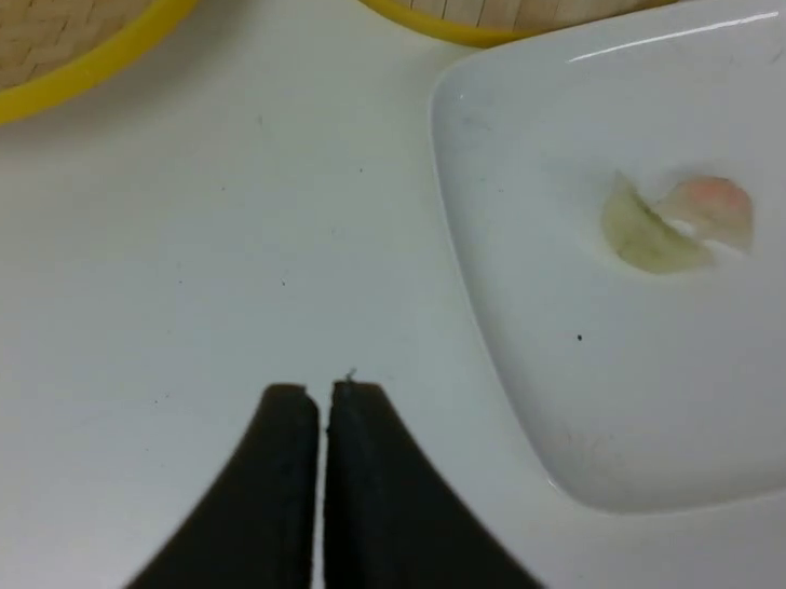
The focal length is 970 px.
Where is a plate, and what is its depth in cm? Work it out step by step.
Pixel: (741, 416)
Opposite edges: (661, 8), (781, 490)
Span in pixels = sqrt((781 - 661)^2 + (490 - 8)^2) = 497 px
True span: about 23.6 cm
Depth = focal length * true span / span in pixels = 970 * 23.6 / 497 = 46.1 cm
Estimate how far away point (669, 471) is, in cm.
42.4
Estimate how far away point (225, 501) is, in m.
0.087
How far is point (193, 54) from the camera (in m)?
0.513
